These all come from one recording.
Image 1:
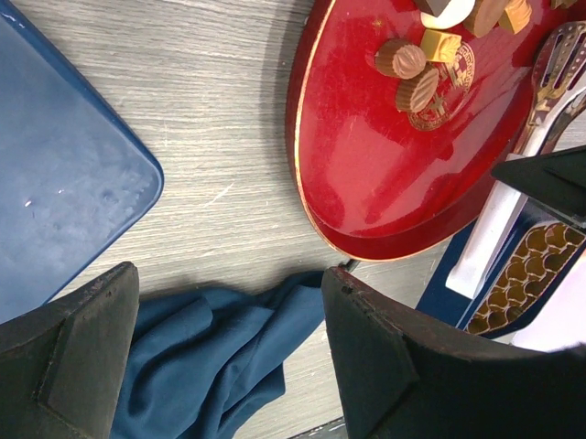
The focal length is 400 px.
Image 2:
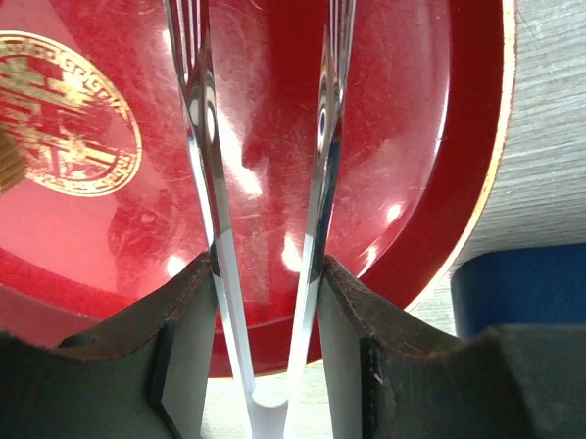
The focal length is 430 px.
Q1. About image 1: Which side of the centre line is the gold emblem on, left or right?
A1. Right.

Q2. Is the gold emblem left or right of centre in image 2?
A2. Left.

